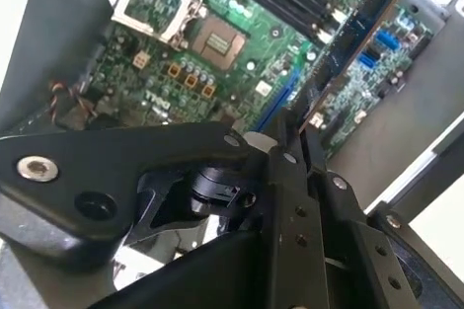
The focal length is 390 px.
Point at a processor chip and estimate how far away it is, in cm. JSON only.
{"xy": [218, 42], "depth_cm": 36.0}
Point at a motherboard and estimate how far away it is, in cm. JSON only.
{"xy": [230, 8], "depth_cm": 34.4}
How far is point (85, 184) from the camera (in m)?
0.07
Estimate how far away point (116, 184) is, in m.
0.08
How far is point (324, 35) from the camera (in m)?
0.34
